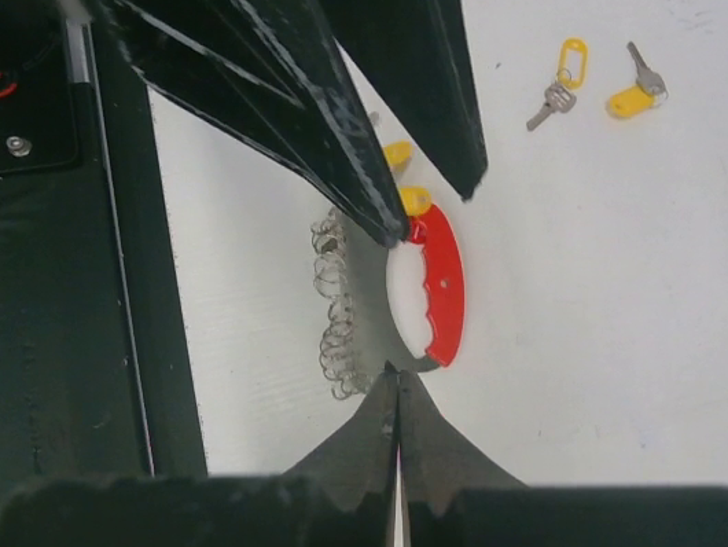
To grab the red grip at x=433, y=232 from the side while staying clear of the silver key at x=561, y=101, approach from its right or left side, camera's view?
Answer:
left
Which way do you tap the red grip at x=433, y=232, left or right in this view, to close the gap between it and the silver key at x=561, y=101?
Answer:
right
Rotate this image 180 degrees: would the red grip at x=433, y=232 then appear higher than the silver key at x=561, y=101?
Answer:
yes
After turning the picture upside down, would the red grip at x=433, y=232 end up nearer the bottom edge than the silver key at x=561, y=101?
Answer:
no
